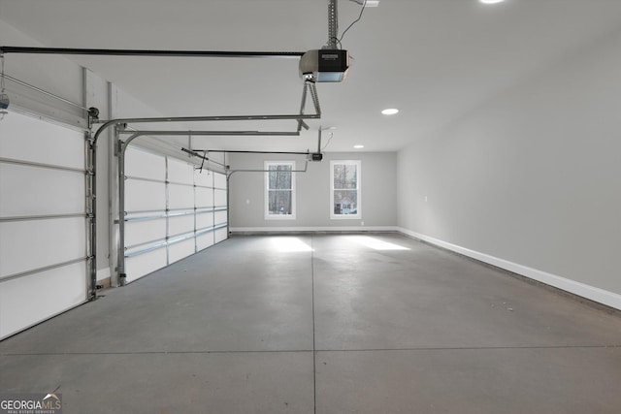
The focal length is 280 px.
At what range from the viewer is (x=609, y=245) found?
9.48ft

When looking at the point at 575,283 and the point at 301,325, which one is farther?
the point at 575,283

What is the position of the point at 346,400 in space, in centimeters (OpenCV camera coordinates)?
(21, 110, 160)

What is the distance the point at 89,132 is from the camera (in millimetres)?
3355

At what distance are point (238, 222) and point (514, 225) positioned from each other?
310 inches

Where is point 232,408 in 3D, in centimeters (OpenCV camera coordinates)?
(-43, 110, 154)

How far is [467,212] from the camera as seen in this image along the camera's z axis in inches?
215

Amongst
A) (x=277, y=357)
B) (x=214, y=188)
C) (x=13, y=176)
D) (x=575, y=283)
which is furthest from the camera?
(x=214, y=188)

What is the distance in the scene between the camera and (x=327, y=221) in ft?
32.8

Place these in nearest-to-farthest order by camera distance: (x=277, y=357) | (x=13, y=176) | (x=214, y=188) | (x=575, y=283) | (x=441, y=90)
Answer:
(x=277, y=357) → (x=13, y=176) → (x=575, y=283) → (x=441, y=90) → (x=214, y=188)

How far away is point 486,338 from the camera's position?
2311 millimetres

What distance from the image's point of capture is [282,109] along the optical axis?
4.99 m

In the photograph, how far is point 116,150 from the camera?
388cm

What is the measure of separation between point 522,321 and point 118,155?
510cm

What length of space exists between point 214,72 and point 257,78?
534 millimetres

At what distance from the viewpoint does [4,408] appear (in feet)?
5.34

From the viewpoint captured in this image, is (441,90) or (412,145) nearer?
(441,90)

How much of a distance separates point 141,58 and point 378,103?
3.45 m

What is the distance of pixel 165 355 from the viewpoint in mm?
2094

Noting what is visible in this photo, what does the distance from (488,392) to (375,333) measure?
905 millimetres

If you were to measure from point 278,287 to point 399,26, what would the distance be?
325 centimetres

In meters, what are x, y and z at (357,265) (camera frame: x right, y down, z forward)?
(0.84, 1.04, 5.06)

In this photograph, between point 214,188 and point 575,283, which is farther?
point 214,188
